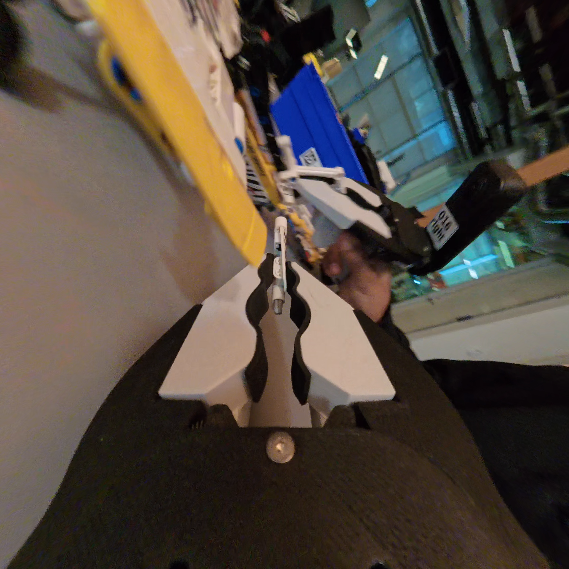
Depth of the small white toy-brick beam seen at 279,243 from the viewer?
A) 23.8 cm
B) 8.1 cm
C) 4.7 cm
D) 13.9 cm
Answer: D
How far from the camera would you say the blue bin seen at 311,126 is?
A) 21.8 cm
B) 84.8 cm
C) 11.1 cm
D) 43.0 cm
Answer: D
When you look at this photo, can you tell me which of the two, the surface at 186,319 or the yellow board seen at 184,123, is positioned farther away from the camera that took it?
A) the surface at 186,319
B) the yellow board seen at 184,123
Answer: A
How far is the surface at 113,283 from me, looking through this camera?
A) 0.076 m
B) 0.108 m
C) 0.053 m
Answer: B
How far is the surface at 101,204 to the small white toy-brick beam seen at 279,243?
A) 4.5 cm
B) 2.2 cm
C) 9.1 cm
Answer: C
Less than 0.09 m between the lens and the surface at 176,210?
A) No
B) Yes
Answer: A
